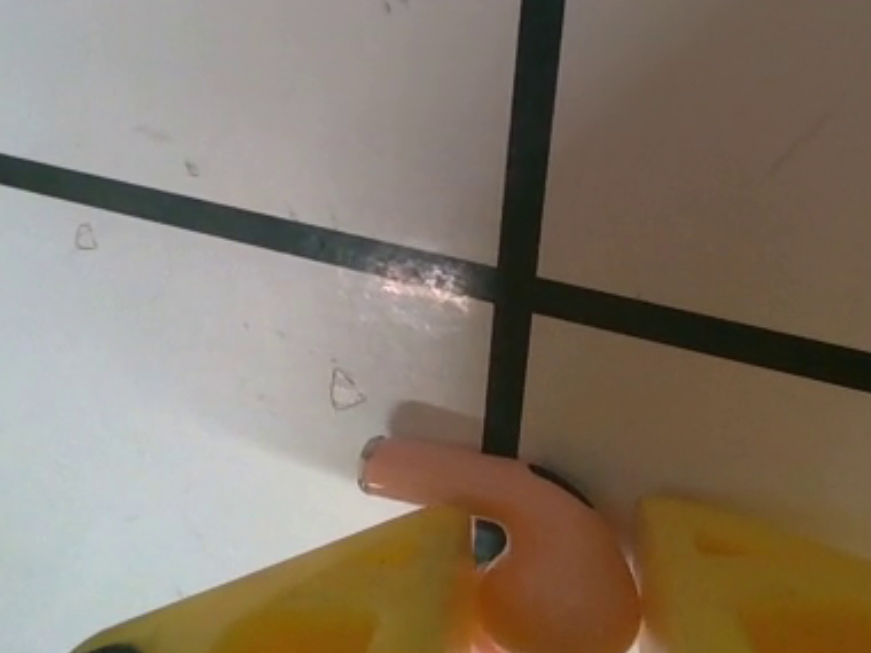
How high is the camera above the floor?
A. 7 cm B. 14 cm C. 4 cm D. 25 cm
A
